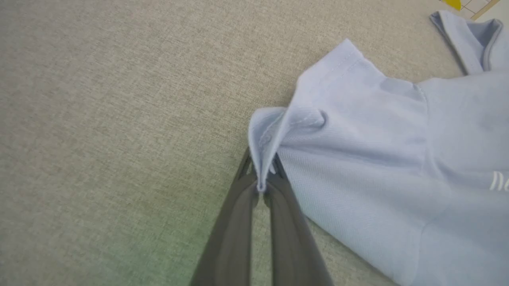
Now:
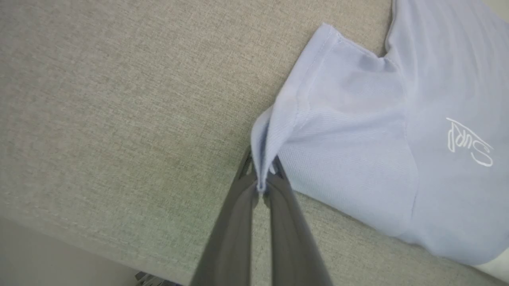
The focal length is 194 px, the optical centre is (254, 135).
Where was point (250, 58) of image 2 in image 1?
[226, 133]
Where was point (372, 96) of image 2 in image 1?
[382, 170]
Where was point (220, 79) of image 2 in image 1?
[188, 163]
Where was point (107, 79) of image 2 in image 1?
[58, 170]
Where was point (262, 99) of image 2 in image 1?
hidden
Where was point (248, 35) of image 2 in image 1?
[224, 107]
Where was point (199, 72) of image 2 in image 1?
[163, 155]
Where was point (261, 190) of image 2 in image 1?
on the gripper
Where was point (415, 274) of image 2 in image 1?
out of view
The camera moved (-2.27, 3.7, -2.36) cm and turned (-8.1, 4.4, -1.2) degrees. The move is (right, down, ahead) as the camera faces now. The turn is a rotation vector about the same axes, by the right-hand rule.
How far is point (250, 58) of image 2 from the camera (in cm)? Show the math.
In image 1: (226, 133)
Lens distortion: small
With the camera's turn undone = (226, 133) rotated by (8.1, -4.4, 1.2) degrees = (210, 104)
Disparity in y = 104 − 58 = 46 px
Pixels from centre = 104 − 135 = -31 px
Depth = (focal length × move down − pixels from centre × move ahead) / disparity = (194 × 3.7 − (-31) × (-2.36)) / 46 = (717.8 − 73.16) / 46 = 644.64 / 46 = 14.0 cm
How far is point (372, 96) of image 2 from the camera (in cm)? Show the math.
In image 1: (382, 170)
Lens distortion: small
With the camera's turn undone = (382, 170) rotated by (8.1, -4.4, 1.2) degrees = (359, 144)
Disparity in y = 144 − 96 = 48 px
Pixels from centre = 144 − 135 = 9 px
Depth = (focal length × move down − pixels from centre × move ahead) / disparity = (194 × 3.7 − 9 × (-2.36)) / 48 = (717.8 − (-21.24)) / 48 = 739.04 / 48 = 15.4 cm
